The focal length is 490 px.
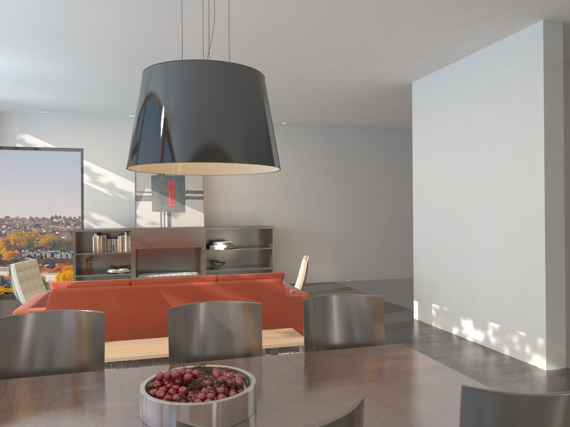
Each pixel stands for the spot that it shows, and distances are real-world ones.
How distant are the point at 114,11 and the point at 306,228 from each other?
631 cm

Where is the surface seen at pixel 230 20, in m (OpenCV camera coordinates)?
(-0.49, -1.68, 4.39)

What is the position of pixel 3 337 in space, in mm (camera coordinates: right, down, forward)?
(-1286, 586, 2256)

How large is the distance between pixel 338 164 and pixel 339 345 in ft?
24.6

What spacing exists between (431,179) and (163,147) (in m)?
5.09

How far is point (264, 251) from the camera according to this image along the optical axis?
944 cm

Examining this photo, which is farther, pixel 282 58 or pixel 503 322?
pixel 282 58

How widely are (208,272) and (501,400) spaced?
8124mm

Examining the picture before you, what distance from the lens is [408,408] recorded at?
182 cm

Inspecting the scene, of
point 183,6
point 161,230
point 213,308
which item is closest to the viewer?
point 213,308

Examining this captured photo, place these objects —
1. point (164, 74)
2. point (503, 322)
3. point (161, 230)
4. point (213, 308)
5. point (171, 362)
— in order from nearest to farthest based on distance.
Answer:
point (164, 74)
point (171, 362)
point (213, 308)
point (503, 322)
point (161, 230)

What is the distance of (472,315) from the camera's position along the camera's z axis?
541cm

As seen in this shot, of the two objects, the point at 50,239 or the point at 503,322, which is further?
the point at 50,239

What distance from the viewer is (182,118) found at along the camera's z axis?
1594mm

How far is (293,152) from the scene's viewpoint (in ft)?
32.1

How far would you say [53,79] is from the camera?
629 cm

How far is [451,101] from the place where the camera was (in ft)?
18.9

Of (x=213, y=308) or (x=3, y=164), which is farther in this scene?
(x=3, y=164)

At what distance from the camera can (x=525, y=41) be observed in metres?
4.63

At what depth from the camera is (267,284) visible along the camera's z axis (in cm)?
461

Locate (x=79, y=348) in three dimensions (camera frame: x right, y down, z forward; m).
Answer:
(-1.00, 0.67, 2.39)

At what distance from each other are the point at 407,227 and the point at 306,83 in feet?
16.2

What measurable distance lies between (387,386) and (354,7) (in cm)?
320
